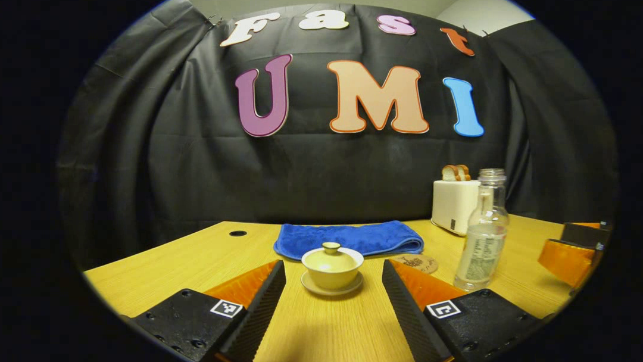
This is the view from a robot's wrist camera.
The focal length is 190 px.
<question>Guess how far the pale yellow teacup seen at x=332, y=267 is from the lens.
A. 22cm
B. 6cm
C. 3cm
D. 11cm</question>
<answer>A</answer>
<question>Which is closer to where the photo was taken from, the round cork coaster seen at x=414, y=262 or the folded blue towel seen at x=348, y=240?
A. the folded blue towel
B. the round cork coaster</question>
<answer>B</answer>
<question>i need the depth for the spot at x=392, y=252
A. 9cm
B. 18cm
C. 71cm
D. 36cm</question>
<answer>D</answer>
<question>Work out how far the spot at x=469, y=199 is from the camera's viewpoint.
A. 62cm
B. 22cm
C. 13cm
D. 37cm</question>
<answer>D</answer>
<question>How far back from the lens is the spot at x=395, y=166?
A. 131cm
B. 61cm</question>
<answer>B</answer>
